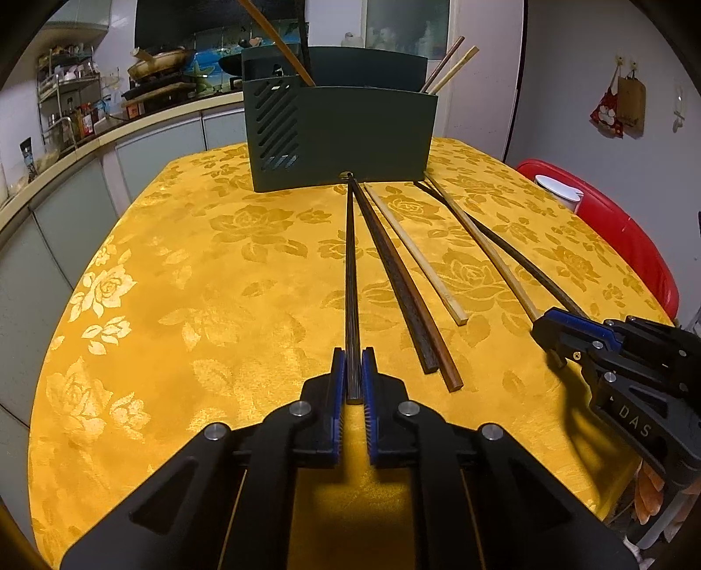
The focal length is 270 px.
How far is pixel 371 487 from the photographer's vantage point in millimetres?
89

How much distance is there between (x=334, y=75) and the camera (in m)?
0.229

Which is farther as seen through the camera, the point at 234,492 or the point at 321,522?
the point at 321,522

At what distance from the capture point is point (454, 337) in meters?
0.145

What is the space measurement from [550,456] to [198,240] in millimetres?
292

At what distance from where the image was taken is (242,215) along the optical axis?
23.6cm

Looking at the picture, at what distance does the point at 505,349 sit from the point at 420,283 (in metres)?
0.071

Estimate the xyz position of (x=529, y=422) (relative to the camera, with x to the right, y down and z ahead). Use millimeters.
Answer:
(94, 68, 105)

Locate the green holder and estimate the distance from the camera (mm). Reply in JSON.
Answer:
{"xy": [345, 131], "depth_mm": 248}

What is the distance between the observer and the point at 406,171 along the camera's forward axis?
0.981ft

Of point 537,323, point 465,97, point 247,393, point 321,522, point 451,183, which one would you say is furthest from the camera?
point 465,97

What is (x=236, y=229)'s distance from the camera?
219 mm

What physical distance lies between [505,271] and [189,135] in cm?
100.0

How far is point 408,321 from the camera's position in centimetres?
14.9

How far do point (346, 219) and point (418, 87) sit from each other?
211 mm

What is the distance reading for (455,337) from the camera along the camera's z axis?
0.145 m

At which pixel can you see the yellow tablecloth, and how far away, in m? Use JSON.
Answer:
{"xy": [197, 285], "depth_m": 0.167}

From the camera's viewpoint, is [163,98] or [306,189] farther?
[163,98]

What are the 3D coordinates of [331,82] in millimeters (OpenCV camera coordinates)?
(-20, -234, 235)

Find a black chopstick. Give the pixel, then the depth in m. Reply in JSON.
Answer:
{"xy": [352, 285], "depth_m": 0.171}
